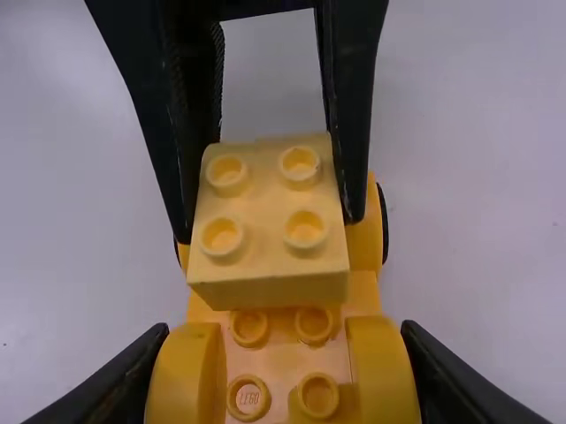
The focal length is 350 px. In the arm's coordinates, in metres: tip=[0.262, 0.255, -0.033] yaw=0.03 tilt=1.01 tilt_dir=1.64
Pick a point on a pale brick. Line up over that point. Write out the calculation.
Pale brick: pixel (270, 225)
Spot straight below the gripper: (286, 343)
Offset right in the picture ~ -0.001 m
Offset up in the picture ~ 0.018 m
Picture right, in the arm's axes = (cos(yaw), sin(yaw)) = (cos(0.03), sin(0.03)) = (1.000, 0.030)
Picture up, in the arm's axes = (-sin(yaw), cos(yaw)) = (-0.030, 1.000)
Move = offset right * picture right + offset up * picture up = -0.001 * (1.000, 0.030) + 0.018 * (-0.030, 1.000) = (-0.002, 0.018) m
Target = tip + move = (0.262, 0.255) + (-0.002, 0.018) = (0.260, 0.273) m
Distance to move = sqrt((-0.002)**2 + 0.018**2) = 0.018 m
Already lined up (within 0.02 m)? 0.018 < 0.02, so yes
